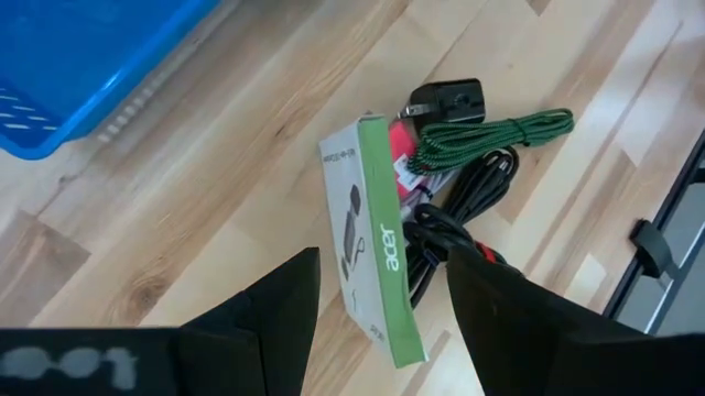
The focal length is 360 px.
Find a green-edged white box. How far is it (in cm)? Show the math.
Position in the image: (356, 152)
Edges: (350, 126), (389, 352)
Span in the image = sqrt((389 - 350)^2 + (352 - 126)^2) = 229 px
Actual span: about 10.7 cm
Distance = focal length * actual span / span in the image = 360 * 10.7 / 229 = 16.8 cm
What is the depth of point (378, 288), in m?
0.164
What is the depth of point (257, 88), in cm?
22.2
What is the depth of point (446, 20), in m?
0.268
